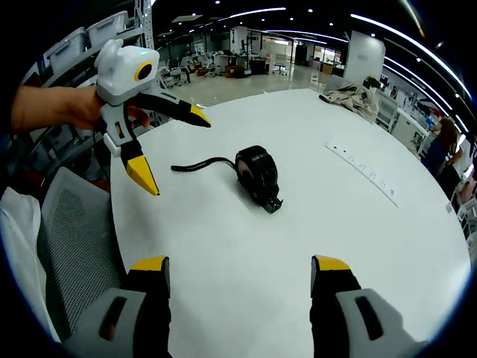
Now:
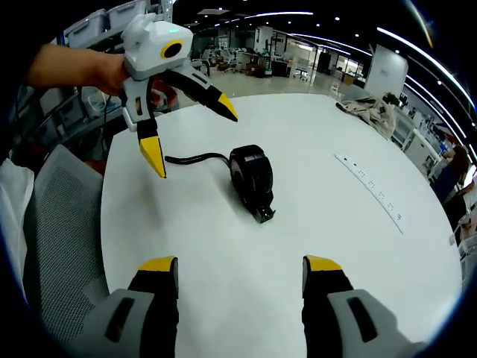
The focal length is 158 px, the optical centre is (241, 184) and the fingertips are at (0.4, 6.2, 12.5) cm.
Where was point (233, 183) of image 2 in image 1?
[241, 182]
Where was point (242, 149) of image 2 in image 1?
[247, 150]
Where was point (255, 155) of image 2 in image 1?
[260, 154]
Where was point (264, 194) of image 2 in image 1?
[272, 186]
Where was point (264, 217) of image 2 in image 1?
[274, 207]
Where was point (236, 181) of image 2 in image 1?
[244, 180]
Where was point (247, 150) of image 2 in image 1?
[252, 150]
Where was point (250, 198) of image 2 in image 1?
[259, 193]
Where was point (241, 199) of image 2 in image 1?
[251, 194]
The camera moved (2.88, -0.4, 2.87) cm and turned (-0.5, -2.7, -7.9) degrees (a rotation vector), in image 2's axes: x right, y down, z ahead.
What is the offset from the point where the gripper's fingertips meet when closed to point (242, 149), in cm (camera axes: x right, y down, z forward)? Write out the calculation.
In image 1: (247, 150)
Lens distortion: small
Without the rotation = (247, 150) rotated by (0.5, 2.7, 7.9) degrees = (259, 150)
Shift in x = 259 − 242 = 17 px
Pixels from centre = 259 − 241 = 18 px
Depth = (focal length × move right − pixels from centre × move ahead) ÷ shift = (158 × 2.88 − 18 × 2.87) ÷ 17 = (455.04 − 51.66) ÷ 17 = 403.38 ÷ 17 = 23.7 cm
Right of the camera ≈ 0.2 cm
Down from the camera ≈ -5.4 cm
Offset = (right, down, depth) − fingertips = (0.2, -5.4, 23.7) − (0.4, 6.2, 12.5) = (-0.2, -11.6, 11.2) cm
Between the fingers? no
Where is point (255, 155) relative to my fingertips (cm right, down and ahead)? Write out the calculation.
In image 1: (260, 154)
Lens distortion: small
Without the rotation = (260, 154) rotated by (0.5, 2.7, 7.9) degrees = (272, 156)
Shift in x = 272 − 255 = 17 px
Pixels from centre = 272 − 241 = 31 px
Depth = (focal length × move right − pixels from centre × move ahead) ÷ shift = (158 × 2.88 − 31 × 2.87) ÷ 17 = (455.04 − 88.97) ÷ 17 = 366.07 ÷ 17 = 21.5 cm
Right of the camera = (x − centre x) × depth ÷ focal length = (255 − 241) × 21.5 ÷ 158 = 1.9 cm
Down from the camera = (y − centre y) × depth ÷ focal length = (155 − 184) × 21.5 ÷ 158 = -3.9 cm
Offset = (right, down, depth) − fingertips = (1.9, -3.9, 21.5) − (0.4, 6.2, 12.5) = (1.5, -10.1, 9.0) cm
Between the fingers? no
